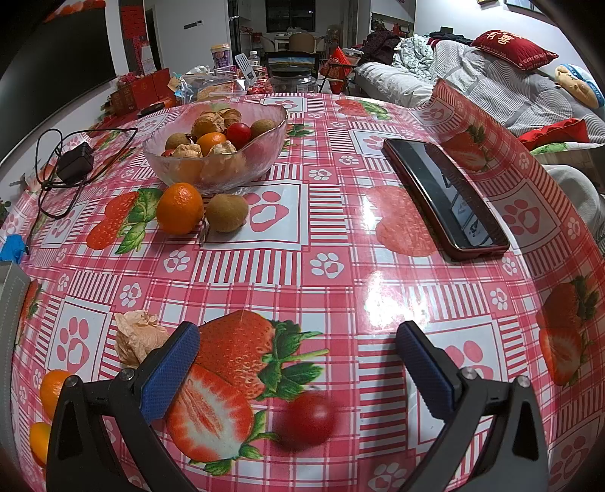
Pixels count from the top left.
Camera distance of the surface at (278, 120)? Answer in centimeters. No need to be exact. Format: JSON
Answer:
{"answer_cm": 18}
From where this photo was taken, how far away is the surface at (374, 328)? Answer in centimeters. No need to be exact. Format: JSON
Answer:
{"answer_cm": 12}
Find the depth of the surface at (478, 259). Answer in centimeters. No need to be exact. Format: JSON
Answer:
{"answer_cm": 14}
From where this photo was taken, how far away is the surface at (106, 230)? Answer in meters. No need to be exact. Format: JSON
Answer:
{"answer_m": 0.15}
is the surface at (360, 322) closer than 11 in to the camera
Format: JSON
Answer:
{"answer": true}
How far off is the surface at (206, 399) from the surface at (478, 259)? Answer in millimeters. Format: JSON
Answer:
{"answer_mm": 205}
